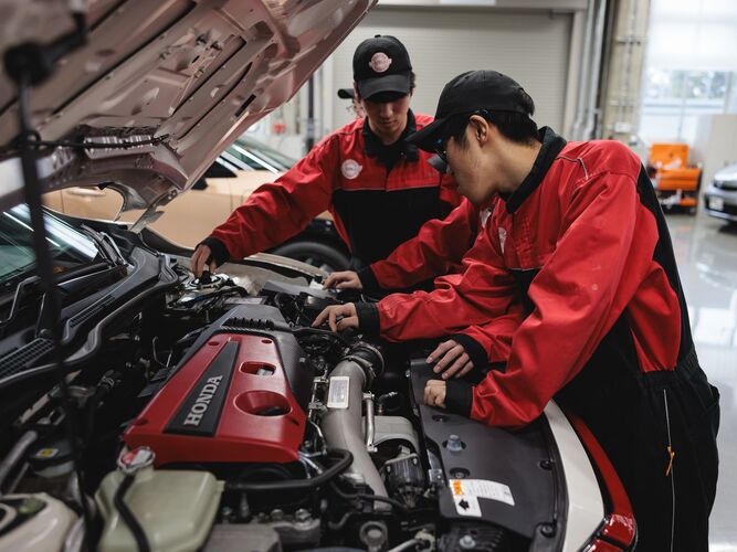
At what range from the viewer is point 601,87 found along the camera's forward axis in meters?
8.38

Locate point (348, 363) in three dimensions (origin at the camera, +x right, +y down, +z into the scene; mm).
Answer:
(-52, 230, 1554)

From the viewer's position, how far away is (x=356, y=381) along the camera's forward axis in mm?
1480

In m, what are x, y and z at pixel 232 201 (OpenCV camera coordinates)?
(-0.91, -0.50, 3.97)

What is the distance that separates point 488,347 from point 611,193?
0.48m

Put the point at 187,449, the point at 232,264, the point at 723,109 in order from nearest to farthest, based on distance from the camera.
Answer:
the point at 187,449 → the point at 232,264 → the point at 723,109

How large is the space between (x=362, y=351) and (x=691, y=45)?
9.31 meters

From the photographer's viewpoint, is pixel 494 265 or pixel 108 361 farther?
pixel 494 265

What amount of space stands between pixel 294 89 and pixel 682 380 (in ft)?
4.55

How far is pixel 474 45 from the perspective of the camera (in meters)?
8.10

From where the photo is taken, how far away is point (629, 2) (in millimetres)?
7969

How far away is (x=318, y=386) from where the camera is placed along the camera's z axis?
150 centimetres

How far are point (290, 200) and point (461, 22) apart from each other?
6774 mm

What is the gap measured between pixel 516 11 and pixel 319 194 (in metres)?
6.93

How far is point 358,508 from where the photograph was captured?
1028 mm

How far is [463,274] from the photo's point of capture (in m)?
1.74

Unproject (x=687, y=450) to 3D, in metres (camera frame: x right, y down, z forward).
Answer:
(0.74, 0.41, 1.37)

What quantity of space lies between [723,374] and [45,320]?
11.1 feet

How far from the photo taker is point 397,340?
5.53 feet

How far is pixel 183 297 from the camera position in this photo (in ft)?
5.97

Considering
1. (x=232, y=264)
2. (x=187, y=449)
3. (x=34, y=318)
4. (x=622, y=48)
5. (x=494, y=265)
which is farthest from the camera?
(x=622, y=48)

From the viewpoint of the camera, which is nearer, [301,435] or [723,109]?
[301,435]

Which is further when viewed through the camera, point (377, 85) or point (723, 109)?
point (723, 109)
